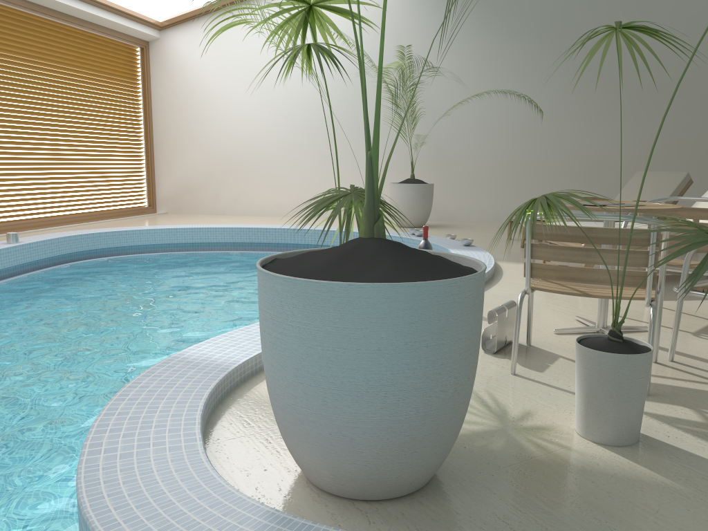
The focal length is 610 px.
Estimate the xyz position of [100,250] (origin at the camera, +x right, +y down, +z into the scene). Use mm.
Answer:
(-3156, -185, 7637)

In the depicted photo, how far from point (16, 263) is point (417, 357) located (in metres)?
5.98

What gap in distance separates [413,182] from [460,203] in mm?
1279

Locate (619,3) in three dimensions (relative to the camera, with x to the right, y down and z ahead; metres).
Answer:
(3.84, -3.79, 8.85)

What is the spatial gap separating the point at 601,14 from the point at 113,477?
371 inches

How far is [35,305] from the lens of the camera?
16.8ft

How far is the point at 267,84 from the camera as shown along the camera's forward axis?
34.0ft

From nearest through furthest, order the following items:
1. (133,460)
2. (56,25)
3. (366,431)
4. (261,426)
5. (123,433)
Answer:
(366,431)
(133,460)
(123,433)
(261,426)
(56,25)

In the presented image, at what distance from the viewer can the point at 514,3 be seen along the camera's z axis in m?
9.20

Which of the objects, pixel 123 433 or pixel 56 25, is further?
pixel 56 25

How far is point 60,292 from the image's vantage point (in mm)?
5626

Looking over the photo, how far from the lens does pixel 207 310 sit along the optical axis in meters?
4.99

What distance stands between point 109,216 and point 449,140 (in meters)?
5.60

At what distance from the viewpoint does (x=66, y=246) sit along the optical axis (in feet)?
23.2

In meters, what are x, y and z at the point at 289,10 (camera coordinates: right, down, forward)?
(-0.29, -1.14, 2.75)

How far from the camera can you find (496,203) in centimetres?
972

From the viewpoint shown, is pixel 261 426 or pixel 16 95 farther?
pixel 16 95

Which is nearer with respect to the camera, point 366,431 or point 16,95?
point 366,431

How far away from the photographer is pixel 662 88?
890 cm

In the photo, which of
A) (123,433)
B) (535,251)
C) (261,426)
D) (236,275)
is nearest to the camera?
(123,433)

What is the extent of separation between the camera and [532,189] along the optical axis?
9558mm

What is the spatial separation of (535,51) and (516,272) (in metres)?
5.23

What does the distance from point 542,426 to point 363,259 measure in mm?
1027
